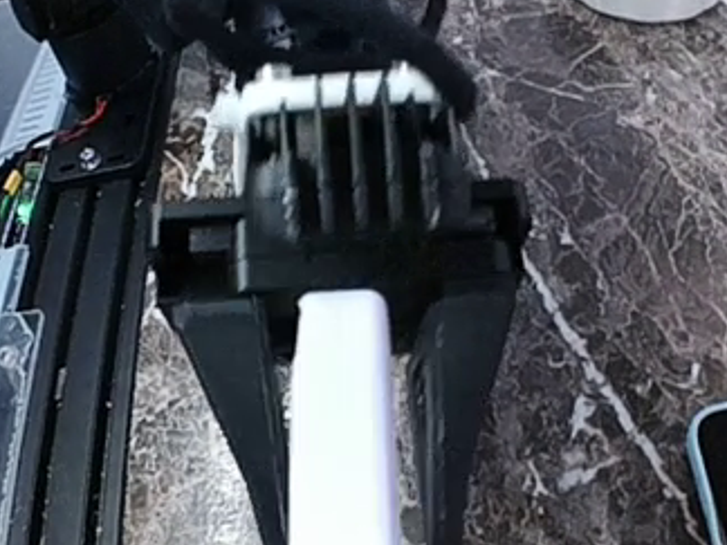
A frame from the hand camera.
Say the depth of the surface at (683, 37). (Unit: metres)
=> roughly 0.454 metres
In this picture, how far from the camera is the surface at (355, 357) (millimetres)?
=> roughly 94 millimetres
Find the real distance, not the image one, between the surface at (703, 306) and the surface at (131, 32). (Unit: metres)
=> roughly 0.380 metres
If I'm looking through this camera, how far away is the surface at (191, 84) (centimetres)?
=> roughly 50.1 centimetres
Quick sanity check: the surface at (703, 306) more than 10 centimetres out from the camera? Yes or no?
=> yes
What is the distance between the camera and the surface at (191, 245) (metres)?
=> roughly 0.194 metres
